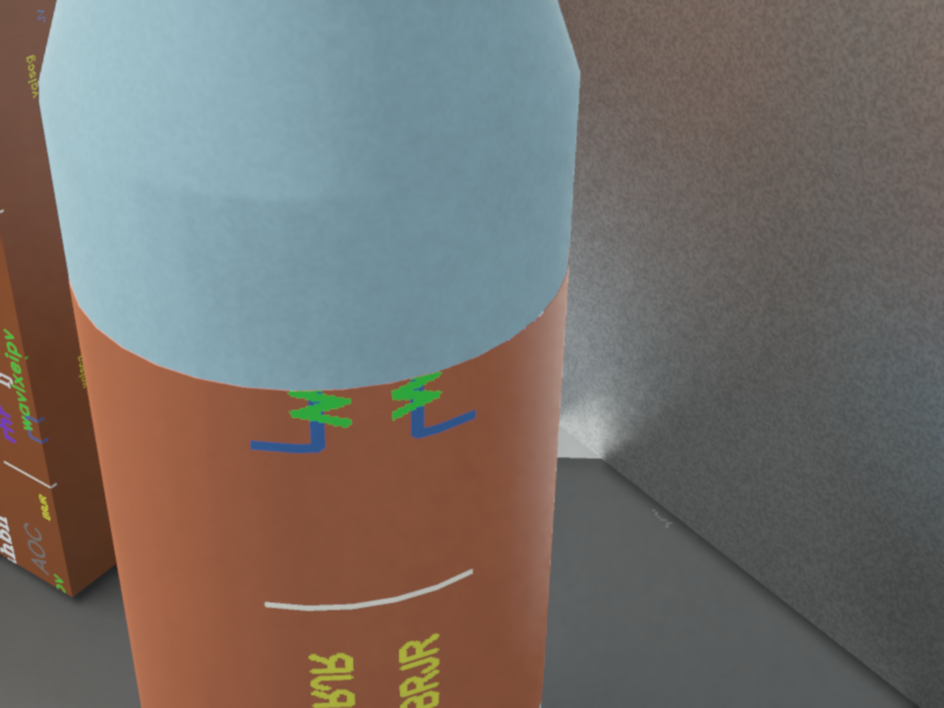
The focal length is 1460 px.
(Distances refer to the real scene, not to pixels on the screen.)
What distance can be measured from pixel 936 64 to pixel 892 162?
1.8 centimetres

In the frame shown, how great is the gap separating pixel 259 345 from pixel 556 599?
6.03 inches

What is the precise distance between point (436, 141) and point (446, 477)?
0.042 metres

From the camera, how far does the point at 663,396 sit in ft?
0.977

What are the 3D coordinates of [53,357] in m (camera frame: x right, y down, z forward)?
(-0.074, 0.001, 0.258)

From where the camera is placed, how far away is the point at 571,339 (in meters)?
0.317

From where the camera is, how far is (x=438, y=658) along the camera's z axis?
0.182 m

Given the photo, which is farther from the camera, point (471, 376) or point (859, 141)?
point (859, 141)

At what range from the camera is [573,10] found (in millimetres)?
279

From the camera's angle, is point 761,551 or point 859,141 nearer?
point 859,141

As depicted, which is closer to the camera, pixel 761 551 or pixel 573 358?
pixel 761 551

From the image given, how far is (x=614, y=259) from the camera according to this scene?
29.5 cm

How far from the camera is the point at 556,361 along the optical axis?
0.176 meters

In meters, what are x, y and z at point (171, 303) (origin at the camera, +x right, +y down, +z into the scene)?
(-0.031, -0.005, 0.151)

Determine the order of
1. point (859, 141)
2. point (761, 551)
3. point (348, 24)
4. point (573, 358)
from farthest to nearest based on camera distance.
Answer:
point (573, 358) → point (761, 551) → point (859, 141) → point (348, 24)

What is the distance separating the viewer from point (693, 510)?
11.92 inches

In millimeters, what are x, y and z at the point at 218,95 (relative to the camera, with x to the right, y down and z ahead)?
(-24, -24, 138)

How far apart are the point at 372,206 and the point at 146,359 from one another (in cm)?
3.3

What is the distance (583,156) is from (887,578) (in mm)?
100

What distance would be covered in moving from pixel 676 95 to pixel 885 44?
49 mm

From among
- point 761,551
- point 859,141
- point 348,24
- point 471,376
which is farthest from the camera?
point 761,551

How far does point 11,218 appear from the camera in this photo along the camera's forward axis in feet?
0.783

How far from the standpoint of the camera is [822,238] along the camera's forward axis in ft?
0.808
